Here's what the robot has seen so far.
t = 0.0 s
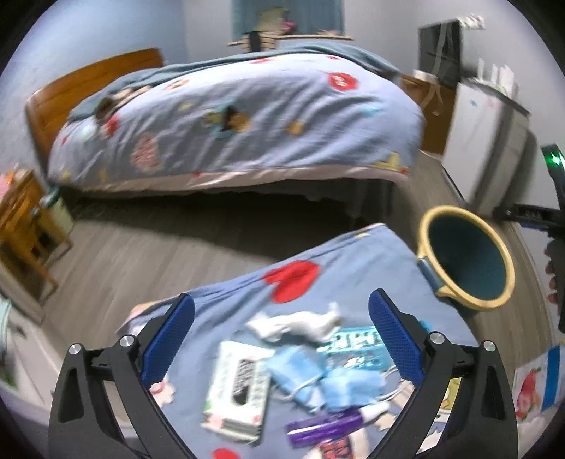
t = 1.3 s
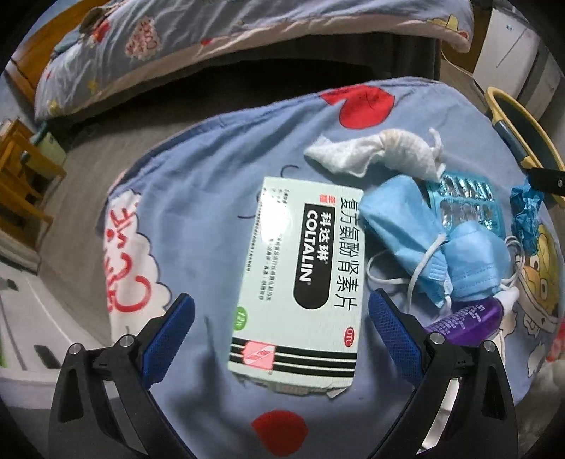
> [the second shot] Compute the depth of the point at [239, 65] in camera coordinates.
64.7cm
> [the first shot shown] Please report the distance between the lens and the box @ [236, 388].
21.3cm
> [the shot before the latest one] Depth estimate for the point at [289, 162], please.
48.8cm
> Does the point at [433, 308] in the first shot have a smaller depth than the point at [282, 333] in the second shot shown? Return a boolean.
false
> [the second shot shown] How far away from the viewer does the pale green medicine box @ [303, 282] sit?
11.8cm
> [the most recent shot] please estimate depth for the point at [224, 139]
17.5cm
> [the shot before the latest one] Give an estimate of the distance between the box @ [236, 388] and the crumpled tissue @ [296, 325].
11.5cm
